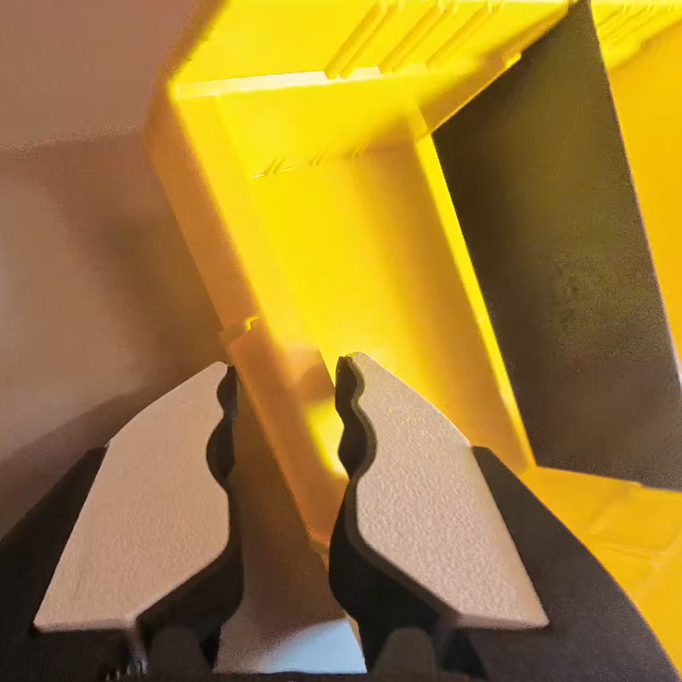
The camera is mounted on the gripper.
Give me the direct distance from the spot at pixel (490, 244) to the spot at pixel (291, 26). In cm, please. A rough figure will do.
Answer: Straight line: 14 cm.
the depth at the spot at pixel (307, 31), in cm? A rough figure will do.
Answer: Close to 12 cm.
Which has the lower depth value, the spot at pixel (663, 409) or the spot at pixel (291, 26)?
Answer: I'd say the spot at pixel (291, 26).
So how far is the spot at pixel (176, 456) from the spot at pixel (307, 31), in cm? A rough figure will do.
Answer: They're about 11 cm apart.
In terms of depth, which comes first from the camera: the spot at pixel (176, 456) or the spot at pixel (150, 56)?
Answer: Pretty sure it's the spot at pixel (176, 456).
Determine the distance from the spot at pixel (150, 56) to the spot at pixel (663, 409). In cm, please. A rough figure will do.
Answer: Around 23 cm.
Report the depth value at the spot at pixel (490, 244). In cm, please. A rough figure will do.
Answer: 22 cm or so.
